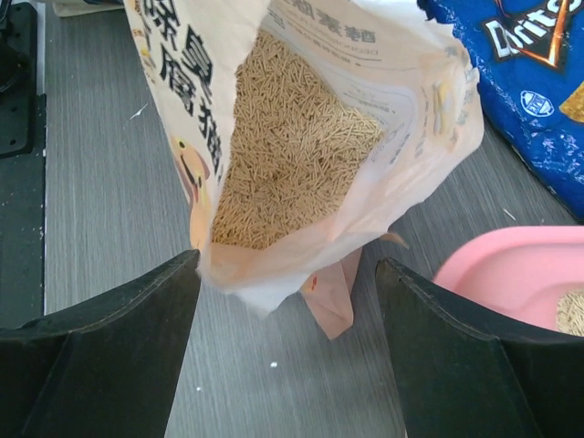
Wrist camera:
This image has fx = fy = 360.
The range from the camera to the point at (x=547, y=222) is 297mm.
The range from the camera to the point at (x=422, y=358) is 97mm.
The range from the camera to the point at (x=110, y=242) is 325mm.
The range from the camera to the point at (x=254, y=332) is 291mm.
The range from the camera to the point at (x=28, y=127) is 364mm.
The range from the camera to the point at (x=186, y=360) is 288mm.
The depth of the point at (x=492, y=85) is 298mm.
